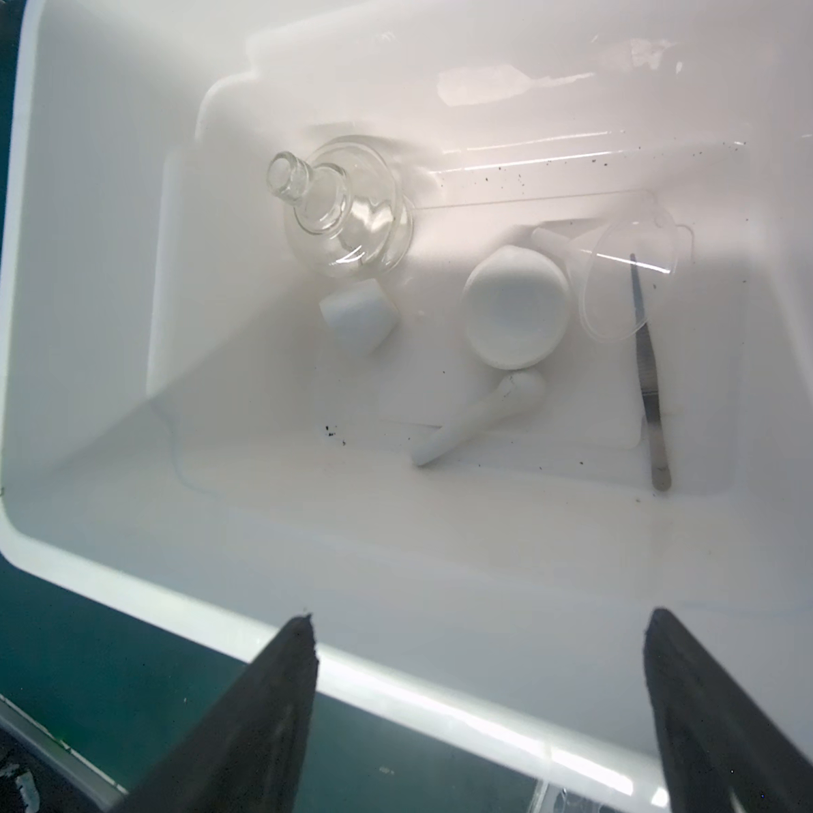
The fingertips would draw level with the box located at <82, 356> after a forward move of 132 millimeters.
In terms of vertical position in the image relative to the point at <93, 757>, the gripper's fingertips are further up.
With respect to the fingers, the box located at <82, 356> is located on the left.
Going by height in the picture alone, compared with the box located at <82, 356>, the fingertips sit lower.
